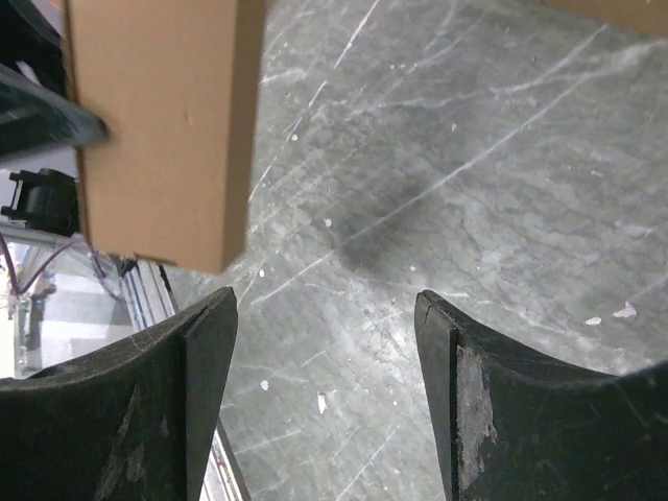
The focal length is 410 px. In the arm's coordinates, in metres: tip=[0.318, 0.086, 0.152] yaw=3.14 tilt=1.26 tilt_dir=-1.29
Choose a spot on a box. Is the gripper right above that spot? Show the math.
Box: pixel (165, 70)
Spot straight below the gripper: (488, 322)
Offset right in the image ≈ -0.098 m
Offset up in the image ≈ 0.131 m
Image right, in the arm's axes = (cos(yaw), sin(yaw)) = (cos(3.14), sin(3.14)) = (-1.000, 0.002)
Image up, in the arm's axes = (-sin(yaw), cos(yaw)) = (-0.002, -1.000)
Move = offset right × image right + offset up × image up = -0.098 × (-1.000, 0.002) + 0.131 × (-0.002, -1.000) = (0.098, -0.131) m
Goal = tip + move = (0.318, 0.086) + (0.098, -0.131) = (0.416, -0.045) m
Length of the move = √(0.098² + (-0.131)²) = 0.164 m
Lined up (within 0.02 m)? 0.164 ≥ 0.02, so no
